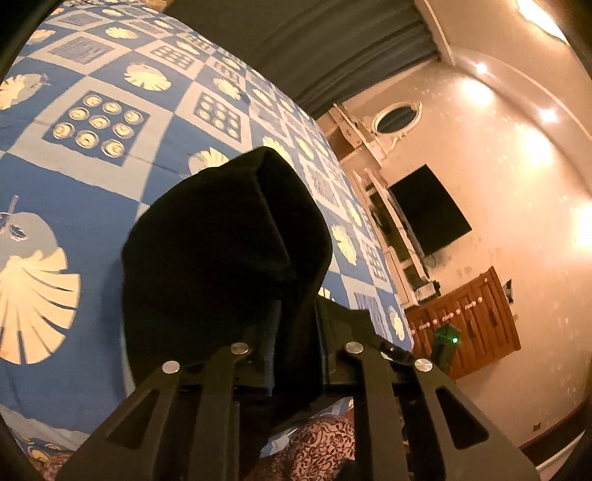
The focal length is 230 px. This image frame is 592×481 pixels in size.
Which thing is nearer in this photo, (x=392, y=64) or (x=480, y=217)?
(x=480, y=217)

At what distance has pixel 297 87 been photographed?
251.4cm

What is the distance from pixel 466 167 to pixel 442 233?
0.952m

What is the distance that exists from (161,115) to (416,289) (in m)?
1.989

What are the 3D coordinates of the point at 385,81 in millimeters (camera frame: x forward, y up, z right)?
(2665, 2614, 1414)

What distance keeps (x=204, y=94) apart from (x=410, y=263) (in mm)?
1811

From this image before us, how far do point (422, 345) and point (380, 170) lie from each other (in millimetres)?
2024

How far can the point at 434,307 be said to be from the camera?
142.2cm

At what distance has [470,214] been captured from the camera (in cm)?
171.7

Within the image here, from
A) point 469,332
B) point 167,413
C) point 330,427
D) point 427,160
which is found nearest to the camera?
point 167,413

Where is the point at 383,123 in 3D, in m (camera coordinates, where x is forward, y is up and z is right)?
(2.695, 1.748, 1.242)

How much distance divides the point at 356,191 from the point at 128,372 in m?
2.297

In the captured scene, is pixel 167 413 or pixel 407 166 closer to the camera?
pixel 167 413

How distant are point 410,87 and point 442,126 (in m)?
1.014

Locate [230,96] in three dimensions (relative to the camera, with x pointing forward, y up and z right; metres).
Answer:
(0.607, 0.499, -0.216)

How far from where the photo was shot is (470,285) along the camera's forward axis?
1.282 meters

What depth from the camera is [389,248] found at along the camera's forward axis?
1845 millimetres

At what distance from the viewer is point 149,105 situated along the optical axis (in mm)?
299

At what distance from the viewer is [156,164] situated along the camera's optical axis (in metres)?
0.266

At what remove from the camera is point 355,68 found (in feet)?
7.856

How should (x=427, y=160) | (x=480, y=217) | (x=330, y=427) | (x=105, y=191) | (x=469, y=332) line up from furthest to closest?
(x=427, y=160) > (x=480, y=217) > (x=469, y=332) > (x=330, y=427) > (x=105, y=191)

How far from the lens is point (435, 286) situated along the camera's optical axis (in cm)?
164.1

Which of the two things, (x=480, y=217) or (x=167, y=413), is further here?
(x=480, y=217)
